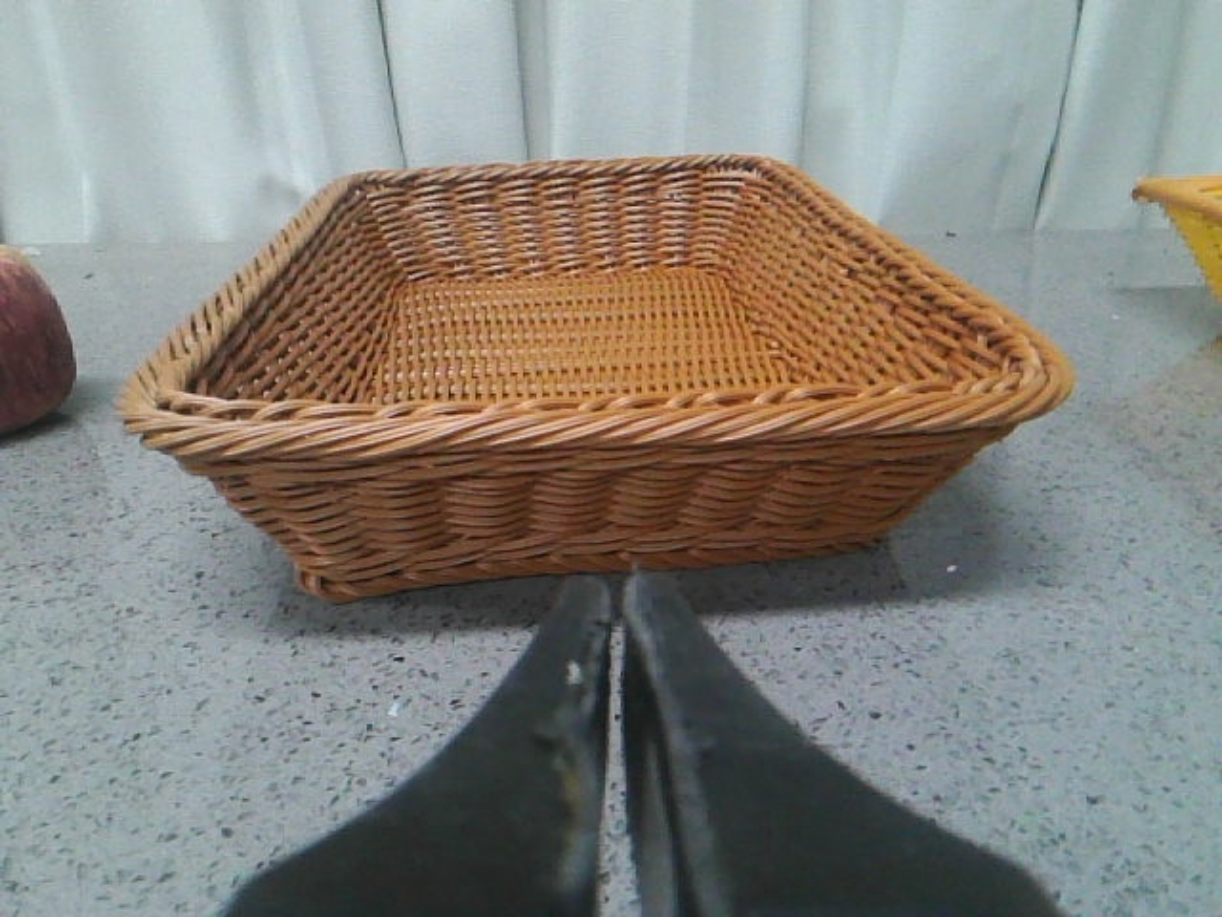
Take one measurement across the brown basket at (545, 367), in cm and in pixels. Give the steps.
Real size ≈ 23.7 cm
Opposite edges: (121, 408), (1024, 323)
Apparent size = √((1024 − 121)² + (408 − 323)²) = 907 px
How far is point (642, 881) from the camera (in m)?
0.07
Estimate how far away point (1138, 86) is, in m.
0.61
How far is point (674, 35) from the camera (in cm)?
59.3
